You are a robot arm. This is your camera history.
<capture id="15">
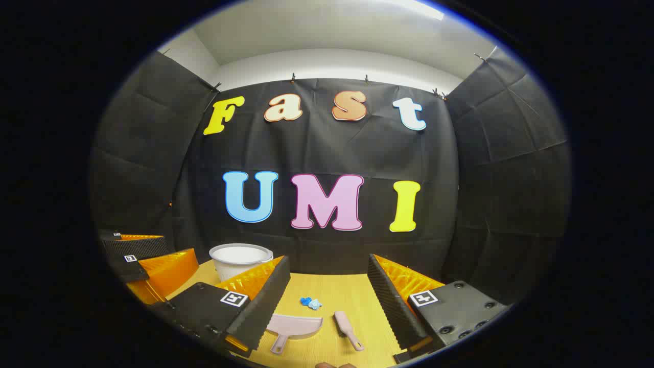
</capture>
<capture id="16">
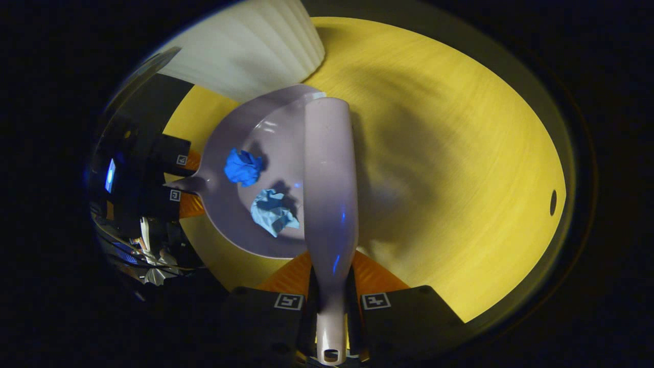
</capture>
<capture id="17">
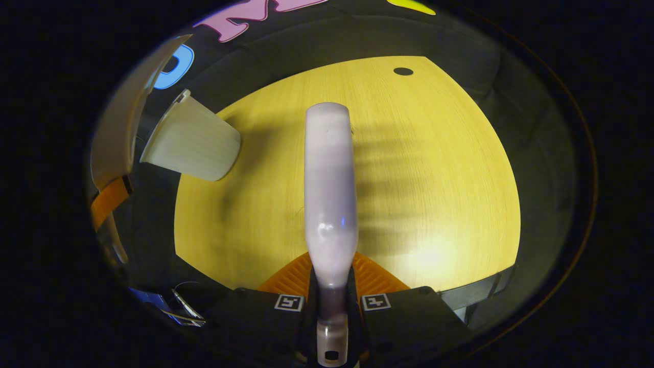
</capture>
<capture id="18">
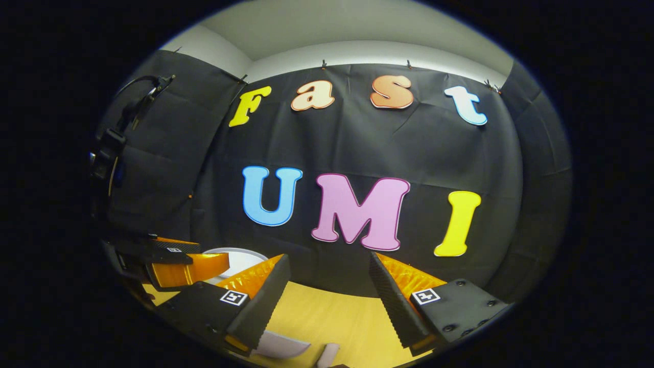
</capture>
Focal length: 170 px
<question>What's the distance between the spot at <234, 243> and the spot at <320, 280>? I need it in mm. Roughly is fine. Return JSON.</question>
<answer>{"value_mm": 339}</answer>
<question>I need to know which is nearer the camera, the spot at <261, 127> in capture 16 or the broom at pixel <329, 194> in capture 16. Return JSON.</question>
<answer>{"value": "broom at pixel <329, 194> in capture 16"}</answer>
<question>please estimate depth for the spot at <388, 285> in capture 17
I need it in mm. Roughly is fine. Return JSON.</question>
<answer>{"value_mm": 80}</answer>
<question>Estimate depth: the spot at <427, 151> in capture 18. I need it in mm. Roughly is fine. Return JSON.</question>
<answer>{"value_mm": 354}</answer>
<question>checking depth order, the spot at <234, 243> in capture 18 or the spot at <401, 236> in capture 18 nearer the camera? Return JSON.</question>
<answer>{"value": "spot at <401, 236> in capture 18"}</answer>
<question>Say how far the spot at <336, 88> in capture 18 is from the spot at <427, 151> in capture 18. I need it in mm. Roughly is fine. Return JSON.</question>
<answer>{"value_mm": 357}</answer>
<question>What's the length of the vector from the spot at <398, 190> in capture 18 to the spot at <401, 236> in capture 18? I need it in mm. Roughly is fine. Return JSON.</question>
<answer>{"value_mm": 125}</answer>
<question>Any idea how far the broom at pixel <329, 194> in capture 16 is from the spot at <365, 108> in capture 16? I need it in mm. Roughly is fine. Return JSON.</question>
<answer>{"value_mm": 116}</answer>
